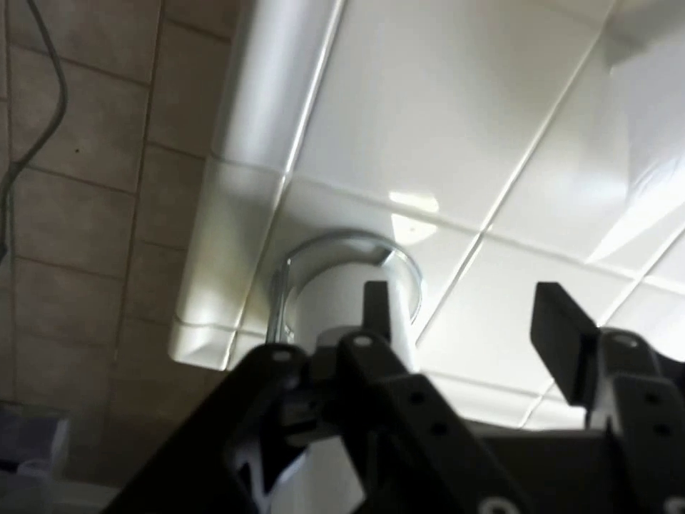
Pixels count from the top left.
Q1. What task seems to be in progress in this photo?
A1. Handling a white cylindrical object at a metal holder

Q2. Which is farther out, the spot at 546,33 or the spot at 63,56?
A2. The spot at 63,56

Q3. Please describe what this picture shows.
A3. A black gripper is positioned over a white tiled surface beside a white cylindrical object and a shiny metal ring, with a brown tiled floor and a dark cable visible to the left.

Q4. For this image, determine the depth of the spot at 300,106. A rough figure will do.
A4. Around 33 cm

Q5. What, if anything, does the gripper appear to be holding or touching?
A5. The gripper appears to be at a white cylindrical object, with one of its jaws overlapping it in view.

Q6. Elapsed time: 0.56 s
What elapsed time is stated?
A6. The stated elapsed time is 0.56 seconds.

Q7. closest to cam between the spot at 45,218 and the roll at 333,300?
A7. The roll at 333,300

